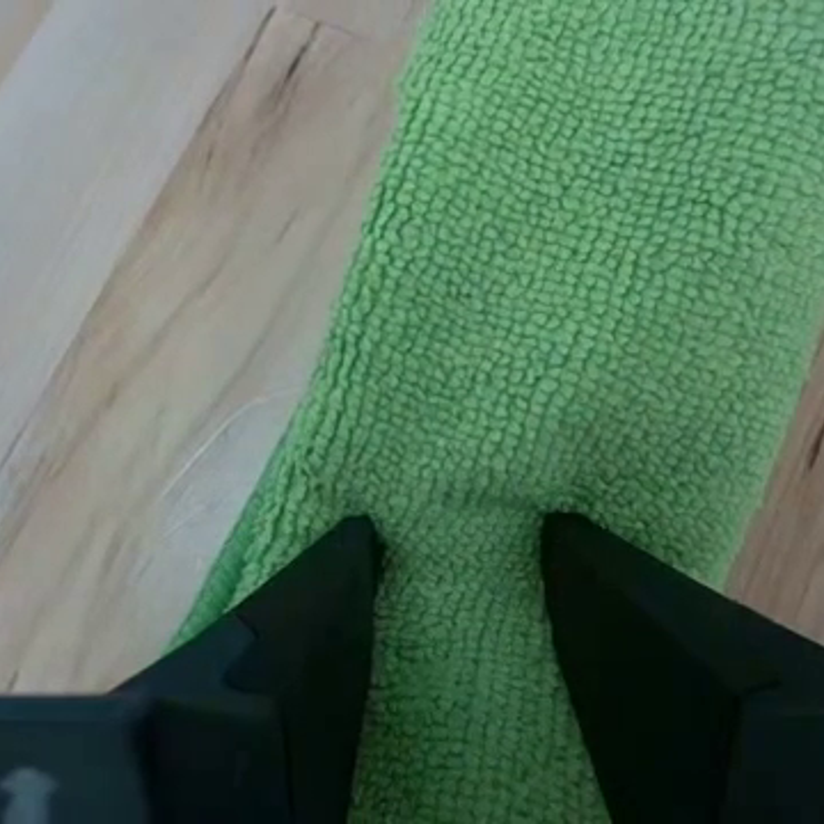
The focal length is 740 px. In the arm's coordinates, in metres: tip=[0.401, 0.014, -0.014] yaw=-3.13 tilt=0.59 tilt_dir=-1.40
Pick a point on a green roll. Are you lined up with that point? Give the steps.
Green roll: pixel (461, 495)
Where the gripper would land: (454, 548)
Gap right in the picture ≈ 0.001 m
Gap up in the picture ≈ 0.007 m
Picture right, in the arm's axes = (cos(yaw), sin(yaw)) = (cos(-3.13), sin(-3.13)) = (-1.000, -0.012)
Picture up, in the arm's axes = (-sin(yaw), cos(yaw)) = (0.012, -1.000)
Move = gap right * picture right + gap up * picture up = 0.001 * (-1.000, -0.012) + 0.007 * (0.012, -1.000) = (-0.001, -0.007) m
Target = tip + move = (0.401, 0.014) + (-0.001, -0.007) = (0.400, 0.007) m
Length of the move = sqrt((-0.001)^2 + (-0.007)^2) = 0.007 m
Lined up (within 0.02 m)? 0.007 < 0.02, so yes
